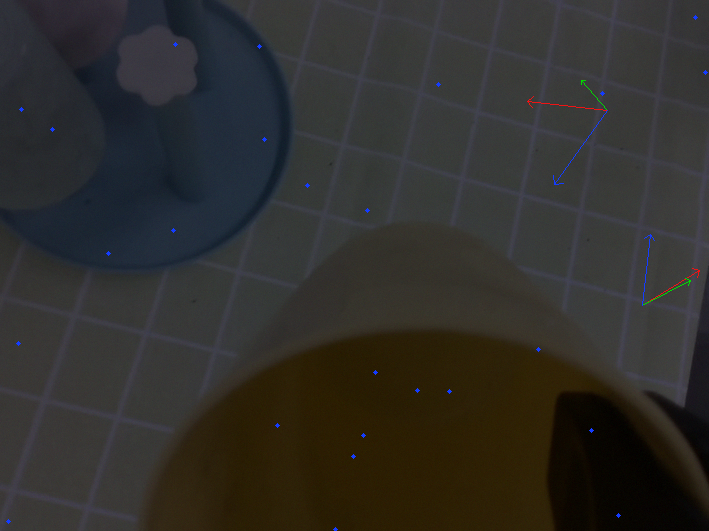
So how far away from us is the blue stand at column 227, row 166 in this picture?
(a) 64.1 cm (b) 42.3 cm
b
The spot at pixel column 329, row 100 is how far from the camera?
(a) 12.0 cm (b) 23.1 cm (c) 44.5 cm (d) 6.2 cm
c
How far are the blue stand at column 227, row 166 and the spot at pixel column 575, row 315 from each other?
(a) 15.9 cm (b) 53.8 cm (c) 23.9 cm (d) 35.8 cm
c
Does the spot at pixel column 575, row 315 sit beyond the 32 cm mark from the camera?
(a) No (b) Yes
b
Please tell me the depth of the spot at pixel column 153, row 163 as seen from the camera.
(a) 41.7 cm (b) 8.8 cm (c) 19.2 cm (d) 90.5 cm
a
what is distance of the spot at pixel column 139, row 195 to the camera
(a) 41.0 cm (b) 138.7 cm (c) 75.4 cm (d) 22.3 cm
a
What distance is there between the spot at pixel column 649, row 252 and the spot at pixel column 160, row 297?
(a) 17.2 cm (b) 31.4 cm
b
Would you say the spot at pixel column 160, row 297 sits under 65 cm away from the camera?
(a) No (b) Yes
b
